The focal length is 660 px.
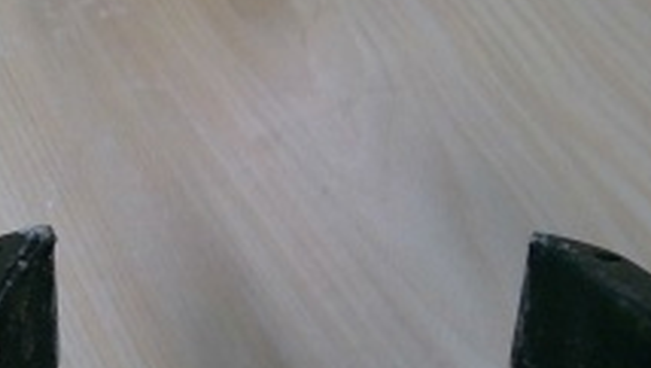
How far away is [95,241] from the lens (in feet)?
0.570

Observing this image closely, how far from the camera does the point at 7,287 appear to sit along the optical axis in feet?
0.247

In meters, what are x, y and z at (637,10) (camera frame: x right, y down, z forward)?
(0.094, -0.053, 0.224)

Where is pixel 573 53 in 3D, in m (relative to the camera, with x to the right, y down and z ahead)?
(0.073, -0.039, 0.215)

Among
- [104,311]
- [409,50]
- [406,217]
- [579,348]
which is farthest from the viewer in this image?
[409,50]

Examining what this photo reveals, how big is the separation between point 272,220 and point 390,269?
0.034 metres

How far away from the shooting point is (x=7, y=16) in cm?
19.8

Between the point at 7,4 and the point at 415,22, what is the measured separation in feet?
0.420

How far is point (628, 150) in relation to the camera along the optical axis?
20.4 cm

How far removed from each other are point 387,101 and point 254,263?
2.48 inches

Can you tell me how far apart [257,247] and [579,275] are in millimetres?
103

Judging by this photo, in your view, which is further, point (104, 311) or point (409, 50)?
point (409, 50)

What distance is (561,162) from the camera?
0.200m

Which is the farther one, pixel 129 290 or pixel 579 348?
pixel 129 290

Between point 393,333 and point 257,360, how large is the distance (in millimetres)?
36

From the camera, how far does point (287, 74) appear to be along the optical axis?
0.658 feet

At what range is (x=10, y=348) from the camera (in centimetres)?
7.5

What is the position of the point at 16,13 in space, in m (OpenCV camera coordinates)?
(-0.097, -0.054, 0.198)

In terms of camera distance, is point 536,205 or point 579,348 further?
point 536,205

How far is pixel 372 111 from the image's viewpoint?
199mm

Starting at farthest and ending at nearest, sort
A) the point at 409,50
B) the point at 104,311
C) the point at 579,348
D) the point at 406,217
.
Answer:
the point at 409,50
the point at 406,217
the point at 104,311
the point at 579,348

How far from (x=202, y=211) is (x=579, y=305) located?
113 mm

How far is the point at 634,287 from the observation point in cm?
8.5
